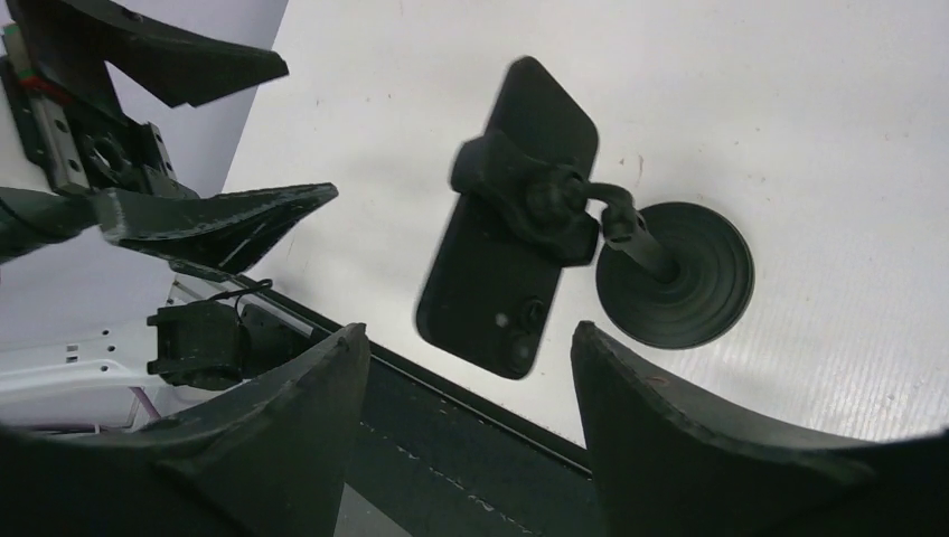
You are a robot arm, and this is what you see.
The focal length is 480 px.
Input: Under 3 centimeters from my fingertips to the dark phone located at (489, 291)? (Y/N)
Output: N
